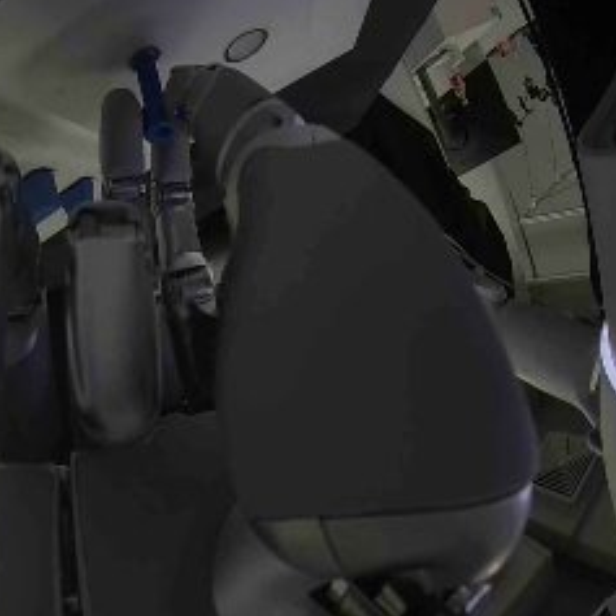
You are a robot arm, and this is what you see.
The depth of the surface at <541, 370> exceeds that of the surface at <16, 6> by 0.389 metres.
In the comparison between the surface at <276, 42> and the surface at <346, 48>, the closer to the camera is the surface at <276, 42>.
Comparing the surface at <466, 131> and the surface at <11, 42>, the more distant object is the surface at <466, 131>.
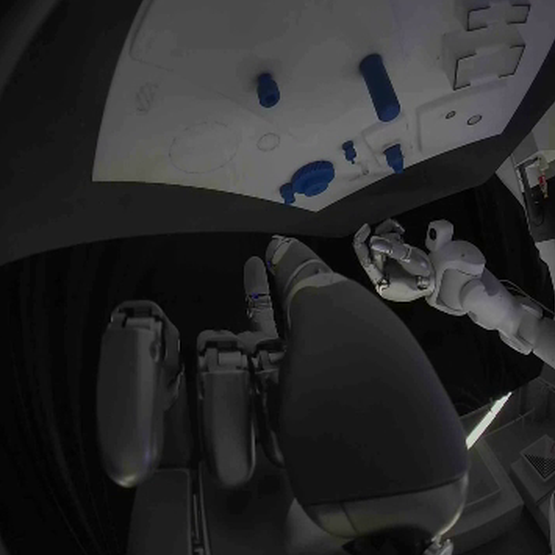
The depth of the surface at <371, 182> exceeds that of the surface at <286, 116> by 0.200 metres.
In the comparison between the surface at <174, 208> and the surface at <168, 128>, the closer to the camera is the surface at <168, 128>.
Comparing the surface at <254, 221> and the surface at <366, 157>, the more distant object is the surface at <254, 221>.
